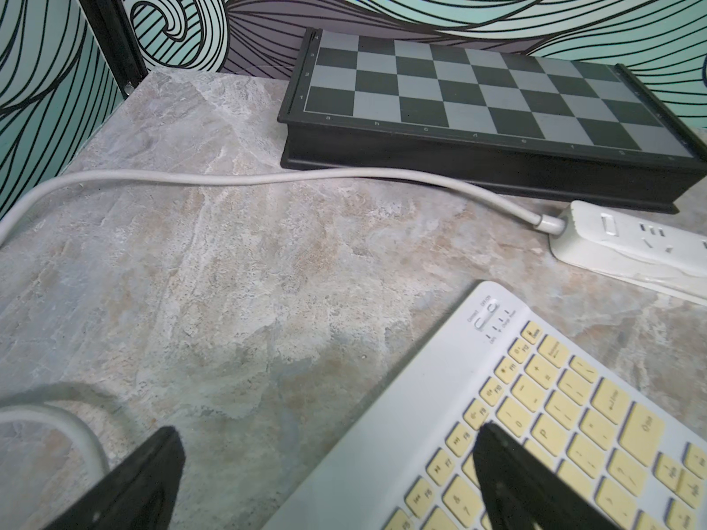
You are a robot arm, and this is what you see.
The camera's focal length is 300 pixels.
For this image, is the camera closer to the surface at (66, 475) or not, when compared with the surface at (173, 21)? Yes.
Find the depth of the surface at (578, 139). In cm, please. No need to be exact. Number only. 27
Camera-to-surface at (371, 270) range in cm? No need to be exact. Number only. 22
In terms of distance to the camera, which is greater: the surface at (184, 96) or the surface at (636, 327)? surface at (184, 96)
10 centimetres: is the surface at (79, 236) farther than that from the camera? Yes.
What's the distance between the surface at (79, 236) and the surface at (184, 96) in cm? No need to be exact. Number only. 19
